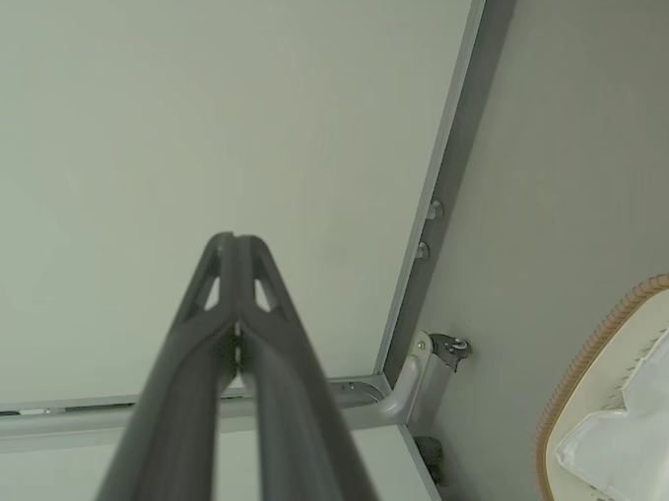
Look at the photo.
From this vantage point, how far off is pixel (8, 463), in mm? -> 719 millimeters
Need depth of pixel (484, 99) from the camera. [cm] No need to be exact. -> 82 centimeters
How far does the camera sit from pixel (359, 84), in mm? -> 711 millimeters
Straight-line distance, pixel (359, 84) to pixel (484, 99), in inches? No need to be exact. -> 9 inches
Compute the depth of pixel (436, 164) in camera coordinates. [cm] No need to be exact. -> 83 centimeters
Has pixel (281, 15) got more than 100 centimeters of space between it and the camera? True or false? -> false
